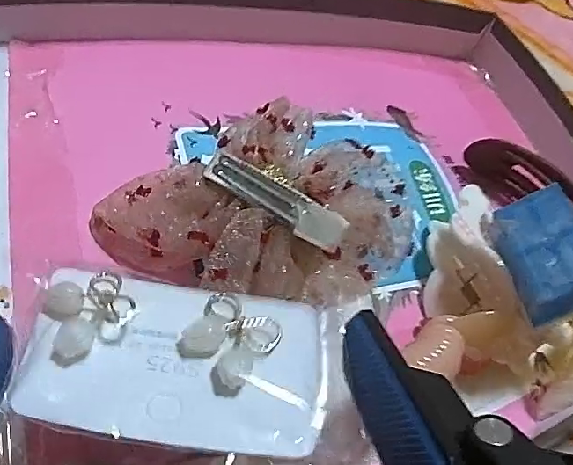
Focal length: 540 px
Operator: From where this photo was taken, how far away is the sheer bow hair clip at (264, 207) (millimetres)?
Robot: 155 millimetres
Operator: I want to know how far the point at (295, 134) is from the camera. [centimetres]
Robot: 17.5 centimetres
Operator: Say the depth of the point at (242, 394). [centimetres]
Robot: 11.4 centimetres
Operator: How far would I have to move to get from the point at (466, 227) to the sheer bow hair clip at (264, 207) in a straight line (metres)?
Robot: 0.088 metres
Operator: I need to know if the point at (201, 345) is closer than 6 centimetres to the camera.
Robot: no
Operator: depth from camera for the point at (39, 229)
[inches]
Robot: 6.7 inches
